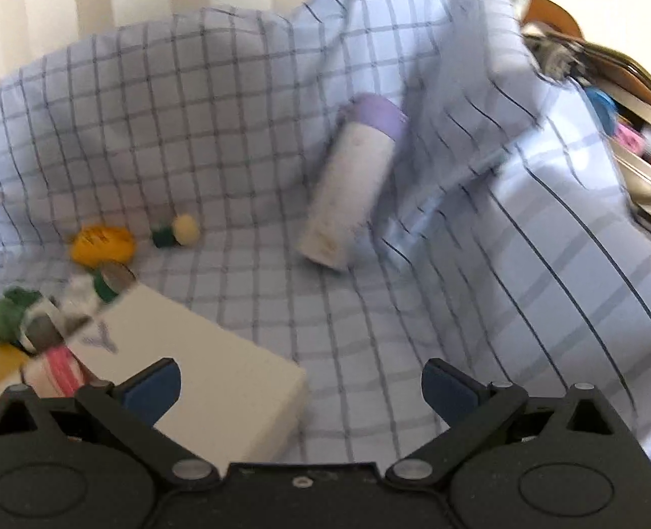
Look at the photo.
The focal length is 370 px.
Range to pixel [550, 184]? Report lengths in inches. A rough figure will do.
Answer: 9 in
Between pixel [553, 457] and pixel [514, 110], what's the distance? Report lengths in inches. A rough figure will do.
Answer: 9 in
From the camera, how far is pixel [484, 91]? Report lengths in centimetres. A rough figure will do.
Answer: 24 cm
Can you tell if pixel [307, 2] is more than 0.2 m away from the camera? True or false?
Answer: true
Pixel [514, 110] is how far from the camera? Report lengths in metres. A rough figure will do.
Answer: 0.22 m
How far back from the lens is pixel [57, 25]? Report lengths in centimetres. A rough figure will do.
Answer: 32 cm
